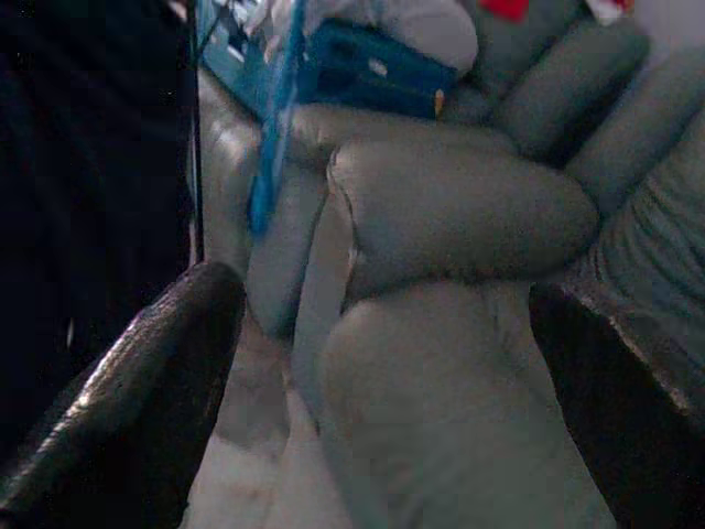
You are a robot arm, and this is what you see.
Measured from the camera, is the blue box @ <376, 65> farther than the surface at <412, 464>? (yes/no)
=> yes
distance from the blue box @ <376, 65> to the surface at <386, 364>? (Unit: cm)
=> 60.1 cm
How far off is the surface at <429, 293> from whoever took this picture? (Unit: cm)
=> 61.9 cm
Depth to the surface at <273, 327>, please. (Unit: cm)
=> 97.9 cm
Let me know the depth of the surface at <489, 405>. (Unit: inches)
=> 19.7 in
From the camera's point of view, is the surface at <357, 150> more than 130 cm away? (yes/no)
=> no
